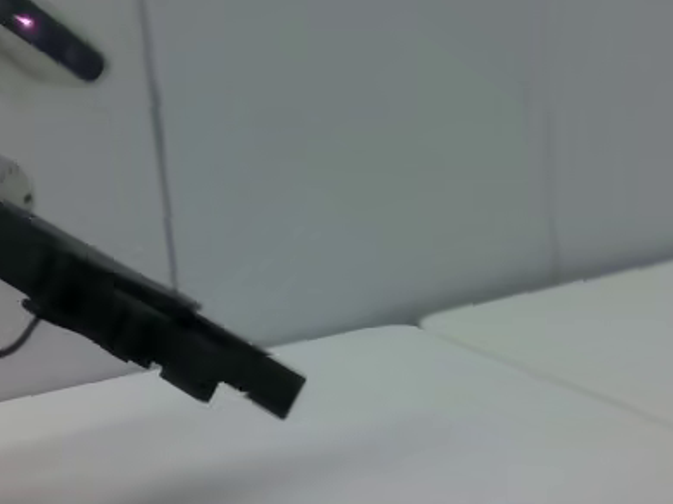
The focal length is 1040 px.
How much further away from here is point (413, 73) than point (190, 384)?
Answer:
It's 0.428 metres farther away.
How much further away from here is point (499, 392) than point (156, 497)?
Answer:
It's 0.127 metres farther away.
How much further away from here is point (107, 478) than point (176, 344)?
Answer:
It's 0.153 metres farther away.
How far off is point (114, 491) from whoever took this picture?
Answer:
0.617 metres or so.
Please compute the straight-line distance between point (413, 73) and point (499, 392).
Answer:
They're about 0.320 metres apart.
